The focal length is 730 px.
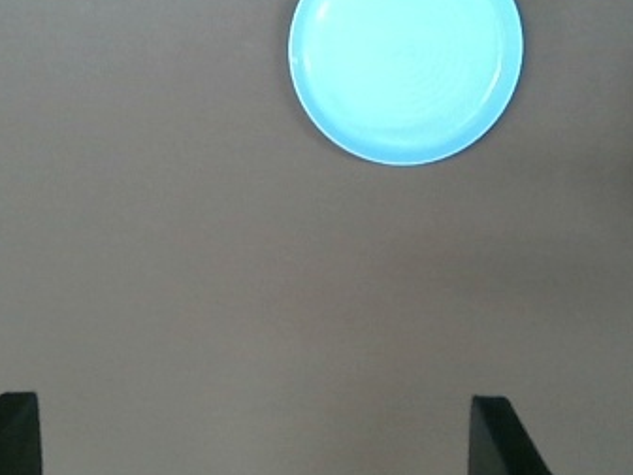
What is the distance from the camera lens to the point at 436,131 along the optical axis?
60.1 cm

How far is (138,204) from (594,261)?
15.56 inches

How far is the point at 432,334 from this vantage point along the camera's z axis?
2.145ft

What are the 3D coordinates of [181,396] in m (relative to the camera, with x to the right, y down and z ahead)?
(-0.123, 0.144, 0.683)

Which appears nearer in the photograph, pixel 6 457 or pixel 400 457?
pixel 6 457

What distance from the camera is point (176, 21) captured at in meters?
0.60

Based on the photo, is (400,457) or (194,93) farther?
(400,457)

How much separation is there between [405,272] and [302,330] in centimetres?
10.6

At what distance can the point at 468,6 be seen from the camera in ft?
1.88

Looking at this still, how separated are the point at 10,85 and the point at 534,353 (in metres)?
0.51

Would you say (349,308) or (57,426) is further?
(57,426)

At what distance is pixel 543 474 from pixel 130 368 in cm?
59.7

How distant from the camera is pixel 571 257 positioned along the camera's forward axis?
24.77 inches

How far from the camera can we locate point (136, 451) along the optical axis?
700 mm

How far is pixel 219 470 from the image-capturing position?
699 mm

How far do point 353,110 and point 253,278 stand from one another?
172mm

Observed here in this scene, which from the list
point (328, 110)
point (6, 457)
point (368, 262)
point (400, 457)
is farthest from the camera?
point (400, 457)

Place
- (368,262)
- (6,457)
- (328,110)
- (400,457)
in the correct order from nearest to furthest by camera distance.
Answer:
(6,457), (328,110), (368,262), (400,457)

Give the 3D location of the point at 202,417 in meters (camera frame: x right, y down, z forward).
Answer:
(-0.105, 0.163, 0.687)

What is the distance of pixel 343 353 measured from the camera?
0.66 m

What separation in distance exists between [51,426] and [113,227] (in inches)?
8.10

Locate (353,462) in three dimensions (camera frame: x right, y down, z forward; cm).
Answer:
(3.3, 20.3, 68.9)

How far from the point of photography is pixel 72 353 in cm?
67.9
